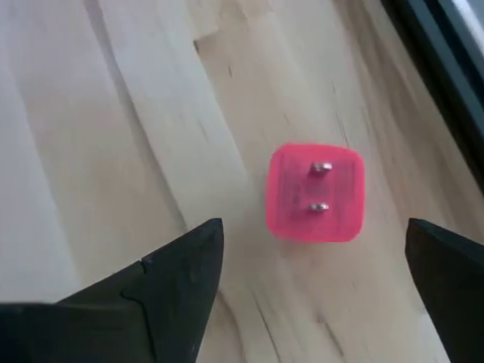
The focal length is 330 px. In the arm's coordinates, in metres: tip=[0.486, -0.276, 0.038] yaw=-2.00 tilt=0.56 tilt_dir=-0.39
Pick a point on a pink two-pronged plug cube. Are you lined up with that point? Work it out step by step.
Pink two-pronged plug cube: pixel (314, 194)
Going straight down, the gripper lands at: (322, 235)
Offset right in the picture ≈ -0.003 m
Offset up in the picture ≈ 0.014 m
Picture right, in the arm's axes = (cos(yaw), sin(yaw)) = (cos(-2.00), sin(-2.00)) = (-0.416, -0.909)
Picture up, in the arm's axes = (-sin(yaw), cos(yaw)) = (0.909, -0.416)
Move = offset right · picture right + offset up · picture up = -0.003 · (-0.416, -0.909) + 0.014 · (0.909, -0.416) = (0.014, -0.003) m
Target = tip + move = (0.486, -0.276) + (0.014, -0.003) = (0.500, -0.279) m
Length of the move = √(0.014² + (-0.003)²) = 0.014 m
Lined up (within 0.02 m)? 0.014 < 0.02, so yes
